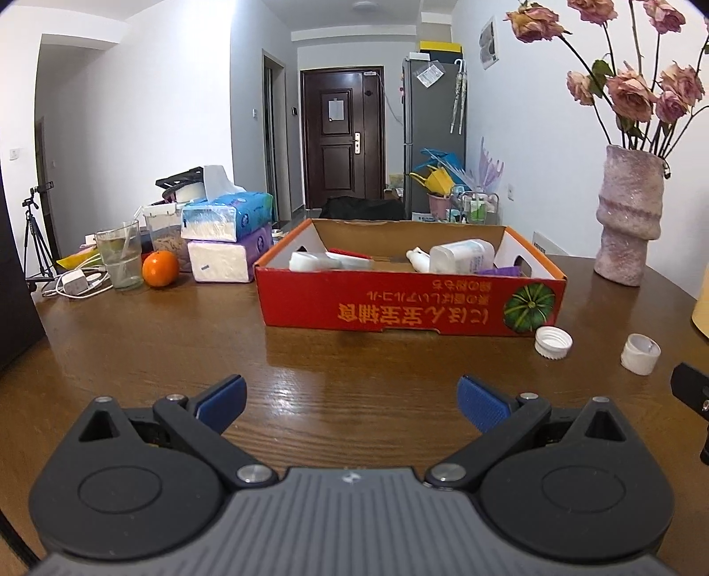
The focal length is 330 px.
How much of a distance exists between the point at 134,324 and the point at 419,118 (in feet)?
9.575

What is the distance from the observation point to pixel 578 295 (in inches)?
16.53

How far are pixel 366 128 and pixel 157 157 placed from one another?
286.2 centimetres

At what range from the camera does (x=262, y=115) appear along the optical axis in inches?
118.55

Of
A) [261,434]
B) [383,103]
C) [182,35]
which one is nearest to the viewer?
[261,434]

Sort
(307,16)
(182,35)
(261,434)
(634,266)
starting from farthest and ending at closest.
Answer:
(307,16) → (182,35) → (634,266) → (261,434)

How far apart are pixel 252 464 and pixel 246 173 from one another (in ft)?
10.277

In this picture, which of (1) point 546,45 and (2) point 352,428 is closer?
(2) point 352,428

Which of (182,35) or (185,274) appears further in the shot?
(182,35)

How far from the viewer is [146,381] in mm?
270

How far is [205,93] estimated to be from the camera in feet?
7.240

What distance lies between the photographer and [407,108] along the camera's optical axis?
261.1 cm

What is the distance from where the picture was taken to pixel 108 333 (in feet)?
1.136

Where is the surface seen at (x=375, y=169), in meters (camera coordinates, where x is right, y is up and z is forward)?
(0.320, 1.786, 4.459)

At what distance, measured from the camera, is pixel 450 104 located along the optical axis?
8.299 feet

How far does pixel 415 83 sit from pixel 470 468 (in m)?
3.139

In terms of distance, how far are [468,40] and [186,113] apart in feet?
8.236

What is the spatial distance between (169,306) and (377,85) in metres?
4.624

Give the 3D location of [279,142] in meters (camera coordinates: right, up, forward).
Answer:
(-0.896, 1.852, 3.656)

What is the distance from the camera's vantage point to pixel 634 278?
1.428ft

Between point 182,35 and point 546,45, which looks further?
point 182,35

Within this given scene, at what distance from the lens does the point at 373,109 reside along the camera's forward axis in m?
4.105

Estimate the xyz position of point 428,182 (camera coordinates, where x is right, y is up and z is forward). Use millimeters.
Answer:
(616, 932, 2573)
